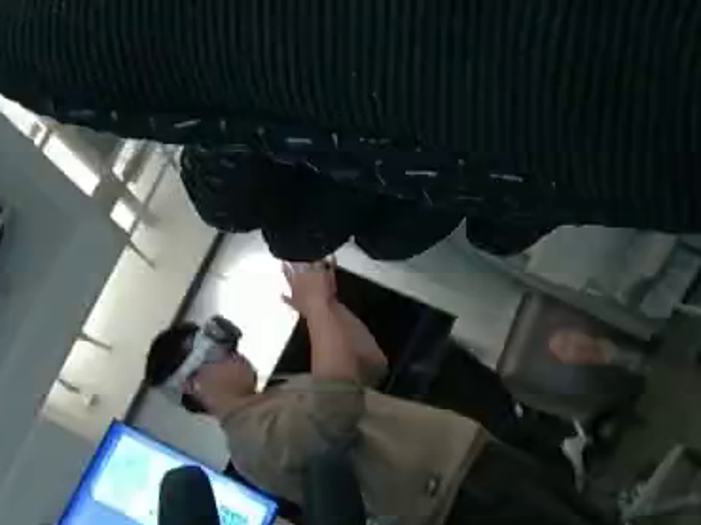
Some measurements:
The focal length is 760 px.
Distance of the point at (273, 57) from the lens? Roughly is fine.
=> 8 cm
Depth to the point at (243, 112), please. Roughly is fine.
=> 8 cm
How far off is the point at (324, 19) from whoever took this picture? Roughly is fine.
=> 7 cm
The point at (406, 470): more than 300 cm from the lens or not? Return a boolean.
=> False
